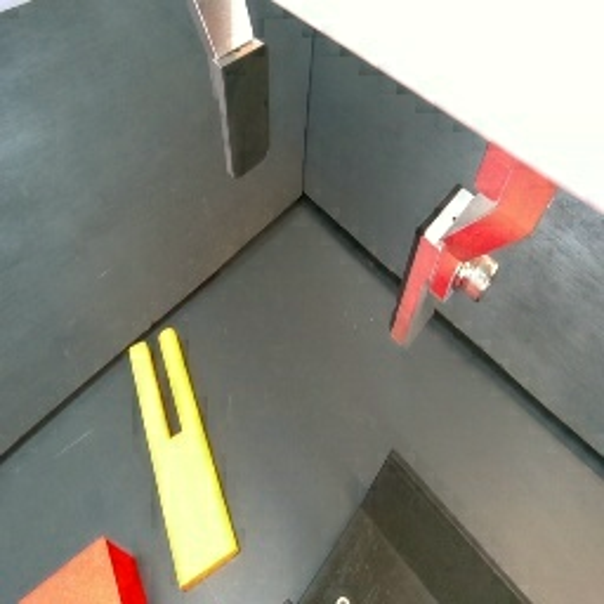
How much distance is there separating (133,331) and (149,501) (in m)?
0.11

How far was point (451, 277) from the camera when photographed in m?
0.11

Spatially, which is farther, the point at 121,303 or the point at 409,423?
the point at 121,303

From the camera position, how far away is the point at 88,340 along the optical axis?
306 mm

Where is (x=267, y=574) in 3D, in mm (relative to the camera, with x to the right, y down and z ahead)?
(-18, 137, 249)

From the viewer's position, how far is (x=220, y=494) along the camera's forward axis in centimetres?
26.1

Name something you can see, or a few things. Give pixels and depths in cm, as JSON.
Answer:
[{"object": "board", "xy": [83, 574], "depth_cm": 20.5}, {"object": "dark floor", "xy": [274, 416], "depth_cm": 30.1}, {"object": "fixture", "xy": [435, 550], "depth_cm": 23.5}]

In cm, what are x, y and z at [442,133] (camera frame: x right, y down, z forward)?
(13.6, -11.8, 33.8)

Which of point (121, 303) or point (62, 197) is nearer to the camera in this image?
point (62, 197)

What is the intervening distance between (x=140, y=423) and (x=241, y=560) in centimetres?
11.6

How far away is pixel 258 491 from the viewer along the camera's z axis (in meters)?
0.27

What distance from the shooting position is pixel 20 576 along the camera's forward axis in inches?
9.76

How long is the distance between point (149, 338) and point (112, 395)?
0.156ft

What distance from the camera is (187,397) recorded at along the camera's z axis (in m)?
0.29

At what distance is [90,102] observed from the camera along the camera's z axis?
0.976 ft

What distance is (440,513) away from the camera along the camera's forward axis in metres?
0.23

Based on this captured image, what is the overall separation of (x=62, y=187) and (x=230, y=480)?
0.22 metres

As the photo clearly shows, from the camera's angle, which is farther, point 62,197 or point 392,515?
point 62,197
